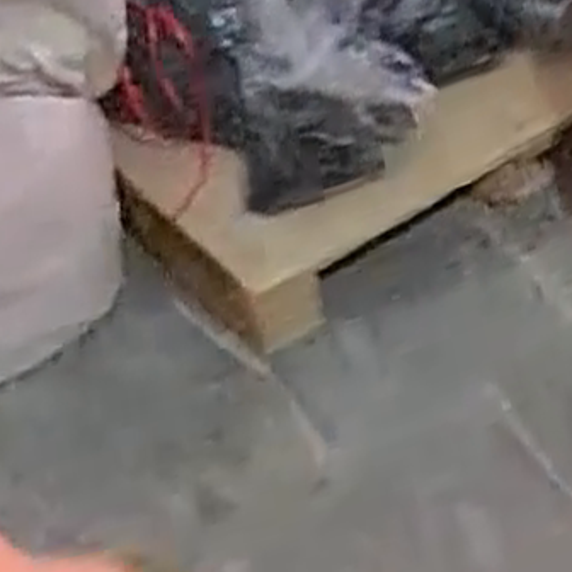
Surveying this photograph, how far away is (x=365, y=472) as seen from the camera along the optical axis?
1496 millimetres

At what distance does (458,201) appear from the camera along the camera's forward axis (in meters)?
1.797

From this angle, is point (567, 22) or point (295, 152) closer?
point (295, 152)

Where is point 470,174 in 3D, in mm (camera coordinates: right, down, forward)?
(241, -146, 1773)

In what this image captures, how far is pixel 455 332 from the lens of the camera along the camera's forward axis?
1709 mm

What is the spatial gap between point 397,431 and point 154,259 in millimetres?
385

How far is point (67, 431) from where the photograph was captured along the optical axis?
1.615 metres

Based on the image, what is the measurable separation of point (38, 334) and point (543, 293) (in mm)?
633

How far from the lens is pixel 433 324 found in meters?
1.721

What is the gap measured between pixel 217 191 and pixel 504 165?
38.7 cm

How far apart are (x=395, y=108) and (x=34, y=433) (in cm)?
59.4

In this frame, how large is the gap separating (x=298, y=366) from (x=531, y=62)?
534 millimetres

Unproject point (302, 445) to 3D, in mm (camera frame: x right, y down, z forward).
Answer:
(18, 172, 1503)

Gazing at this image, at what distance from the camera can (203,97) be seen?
172.3 centimetres

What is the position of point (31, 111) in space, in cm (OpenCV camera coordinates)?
(-30.4, -20.8, 161.6)

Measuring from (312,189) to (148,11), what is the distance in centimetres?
30.6

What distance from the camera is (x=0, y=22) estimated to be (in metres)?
1.530

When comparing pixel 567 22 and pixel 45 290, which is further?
pixel 567 22

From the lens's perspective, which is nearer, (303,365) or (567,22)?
(303,365)

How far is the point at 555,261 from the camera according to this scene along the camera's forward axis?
69.13 inches

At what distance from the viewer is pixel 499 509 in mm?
1534
